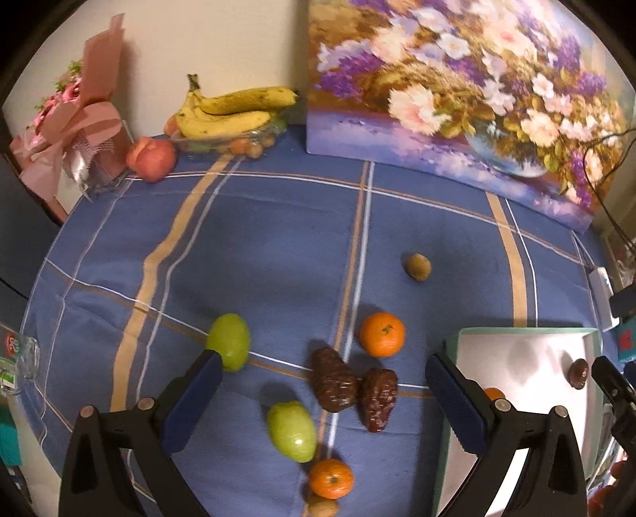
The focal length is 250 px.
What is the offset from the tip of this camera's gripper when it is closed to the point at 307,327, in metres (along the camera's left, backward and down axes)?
(0.012, -0.088, 0.009)

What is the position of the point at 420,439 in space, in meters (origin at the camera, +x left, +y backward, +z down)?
(-0.088, -0.170, 0.142)

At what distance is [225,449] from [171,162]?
16.26 inches

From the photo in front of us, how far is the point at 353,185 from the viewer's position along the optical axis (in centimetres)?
29.7

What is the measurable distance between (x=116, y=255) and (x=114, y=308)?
0.275ft

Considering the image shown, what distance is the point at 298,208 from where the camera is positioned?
278 millimetres

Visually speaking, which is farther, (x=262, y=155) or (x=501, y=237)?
(x=262, y=155)

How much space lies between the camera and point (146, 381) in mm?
187

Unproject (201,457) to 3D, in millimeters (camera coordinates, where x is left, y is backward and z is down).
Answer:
(109, -159, 163)

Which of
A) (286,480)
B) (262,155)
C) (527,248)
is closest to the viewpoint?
(286,480)

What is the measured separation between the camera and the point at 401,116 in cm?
26.1

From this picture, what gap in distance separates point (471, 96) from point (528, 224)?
0.707ft

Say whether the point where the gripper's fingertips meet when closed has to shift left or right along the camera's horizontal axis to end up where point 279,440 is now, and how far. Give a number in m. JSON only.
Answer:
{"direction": "left", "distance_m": 0.031}

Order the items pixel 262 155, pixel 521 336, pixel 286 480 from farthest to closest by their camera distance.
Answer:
pixel 262 155, pixel 521 336, pixel 286 480

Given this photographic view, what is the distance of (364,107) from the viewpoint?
0.863 ft

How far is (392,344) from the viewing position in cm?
18.6

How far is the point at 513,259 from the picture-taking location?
24.3cm

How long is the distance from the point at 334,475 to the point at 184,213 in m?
0.336

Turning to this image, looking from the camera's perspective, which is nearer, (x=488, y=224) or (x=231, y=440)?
(x=231, y=440)

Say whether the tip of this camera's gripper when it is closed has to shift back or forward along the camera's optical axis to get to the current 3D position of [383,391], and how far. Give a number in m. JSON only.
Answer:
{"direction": "forward", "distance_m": 0.037}

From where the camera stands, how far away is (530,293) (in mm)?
223

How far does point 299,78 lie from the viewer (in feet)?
0.973

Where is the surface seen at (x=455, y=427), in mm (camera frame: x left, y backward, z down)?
(-52, -71, 57)

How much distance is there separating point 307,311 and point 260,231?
108 millimetres

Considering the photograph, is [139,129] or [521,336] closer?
[521,336]

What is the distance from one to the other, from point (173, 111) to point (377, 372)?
56.5 centimetres

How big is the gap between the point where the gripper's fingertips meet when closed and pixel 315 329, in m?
0.088
